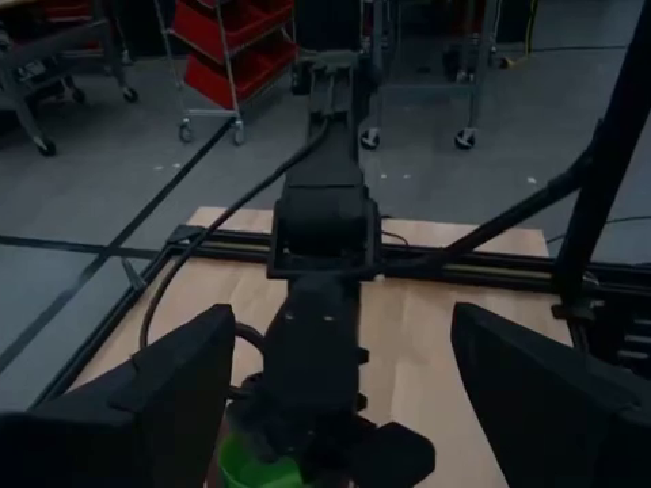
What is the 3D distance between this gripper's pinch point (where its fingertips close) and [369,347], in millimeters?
577

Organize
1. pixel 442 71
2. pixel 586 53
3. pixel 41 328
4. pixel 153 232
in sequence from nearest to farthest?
pixel 41 328, pixel 153 232, pixel 442 71, pixel 586 53

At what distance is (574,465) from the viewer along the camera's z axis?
67 mm

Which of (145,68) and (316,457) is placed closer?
(316,457)

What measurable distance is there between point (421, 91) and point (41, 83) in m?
2.882

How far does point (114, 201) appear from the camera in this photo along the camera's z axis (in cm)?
255.4

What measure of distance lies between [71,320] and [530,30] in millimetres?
4415

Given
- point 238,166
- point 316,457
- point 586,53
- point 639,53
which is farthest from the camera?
point 586,53

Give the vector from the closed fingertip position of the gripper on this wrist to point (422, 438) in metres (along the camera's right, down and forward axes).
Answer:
(0.066, 0.124, 0.214)

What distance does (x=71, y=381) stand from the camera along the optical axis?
25.30 inches

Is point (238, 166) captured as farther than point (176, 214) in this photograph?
Yes

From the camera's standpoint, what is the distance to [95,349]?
2.266 feet

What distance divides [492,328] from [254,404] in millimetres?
257

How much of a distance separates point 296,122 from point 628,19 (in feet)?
12.393

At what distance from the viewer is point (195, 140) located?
3169 mm

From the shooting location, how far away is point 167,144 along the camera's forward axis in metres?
3.161

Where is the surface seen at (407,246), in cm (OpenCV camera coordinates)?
(15.3, 0.4, 83.4)

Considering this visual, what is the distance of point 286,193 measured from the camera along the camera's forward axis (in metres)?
0.333

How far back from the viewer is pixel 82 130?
11.506 ft

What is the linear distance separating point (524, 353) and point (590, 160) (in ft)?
2.027

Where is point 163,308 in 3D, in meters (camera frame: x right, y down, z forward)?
(-0.287, 0.114, 0.763)

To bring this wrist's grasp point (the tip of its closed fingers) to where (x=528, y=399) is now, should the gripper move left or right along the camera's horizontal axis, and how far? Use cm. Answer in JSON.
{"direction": "right", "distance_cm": 3.0}

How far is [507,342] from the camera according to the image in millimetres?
84

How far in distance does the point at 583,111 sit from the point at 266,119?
225.2 centimetres

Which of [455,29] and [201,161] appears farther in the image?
[455,29]

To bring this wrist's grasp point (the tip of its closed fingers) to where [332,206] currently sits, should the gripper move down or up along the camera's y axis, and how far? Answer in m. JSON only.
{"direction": "up", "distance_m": 0.047}

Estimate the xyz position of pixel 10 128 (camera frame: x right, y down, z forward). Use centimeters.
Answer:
(-253.9, -93.5, 341.2)
